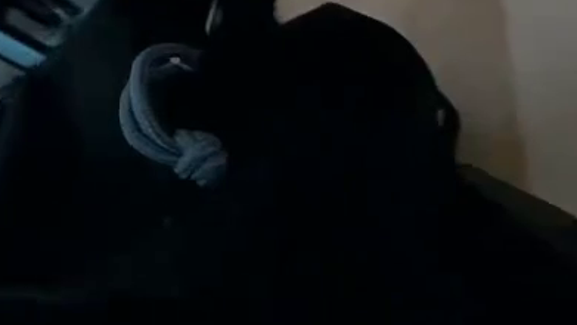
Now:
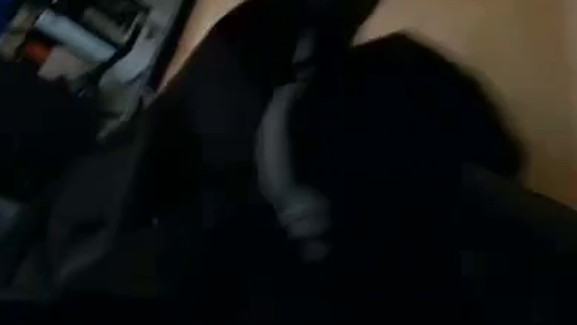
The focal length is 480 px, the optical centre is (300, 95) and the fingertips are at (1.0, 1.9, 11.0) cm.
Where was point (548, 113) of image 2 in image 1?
[479, 84]
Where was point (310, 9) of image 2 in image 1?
out of view
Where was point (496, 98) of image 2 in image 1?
[429, 67]
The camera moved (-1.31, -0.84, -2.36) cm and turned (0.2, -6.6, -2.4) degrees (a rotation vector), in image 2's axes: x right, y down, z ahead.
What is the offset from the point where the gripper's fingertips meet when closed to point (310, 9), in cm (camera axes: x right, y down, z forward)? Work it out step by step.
In image 1: out of view, so can't triangulate
Depth by eye ≈ 17.4 cm
Right of the camera = (x - centre x) × depth / focal length = (310 - 300) × 17.4 / 480 = 0.4 cm
Down from the camera = (y - centre y) × depth / focal length = (9 - 95) × 17.4 / 480 = -3.1 cm
From the fingertips = (right, down, depth) - fingertips = (0.4, -3.1, 17.4) - (1.0, 1.9, 11.0) = (-0.6, -5.0, 6.4) cm
If I closed now, would that point be between the fingertips? no
